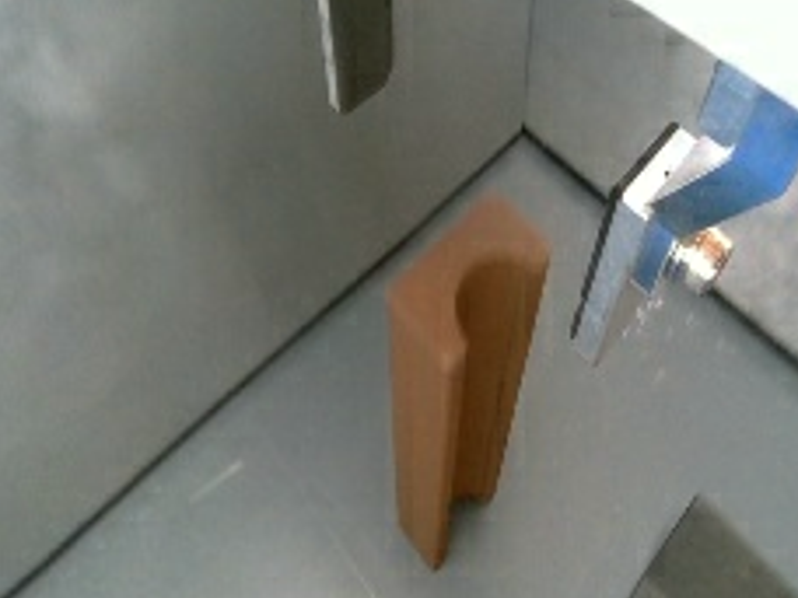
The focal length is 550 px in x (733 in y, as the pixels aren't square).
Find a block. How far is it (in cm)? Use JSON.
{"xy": [439, 442], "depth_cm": 18.7}
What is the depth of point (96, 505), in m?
0.28
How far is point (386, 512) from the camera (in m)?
0.29
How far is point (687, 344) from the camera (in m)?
0.34
